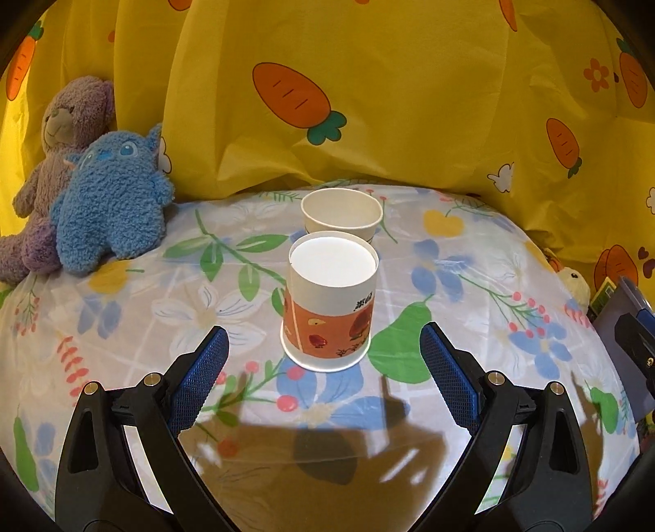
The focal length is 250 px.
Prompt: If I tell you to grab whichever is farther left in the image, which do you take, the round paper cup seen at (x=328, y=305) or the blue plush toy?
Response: The blue plush toy

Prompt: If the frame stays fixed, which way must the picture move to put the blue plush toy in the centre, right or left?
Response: Right

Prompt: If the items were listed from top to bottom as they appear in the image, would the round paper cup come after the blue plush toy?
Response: Yes

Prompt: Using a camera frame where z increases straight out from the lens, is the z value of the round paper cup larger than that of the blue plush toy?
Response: No

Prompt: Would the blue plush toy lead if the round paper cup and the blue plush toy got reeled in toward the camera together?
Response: No

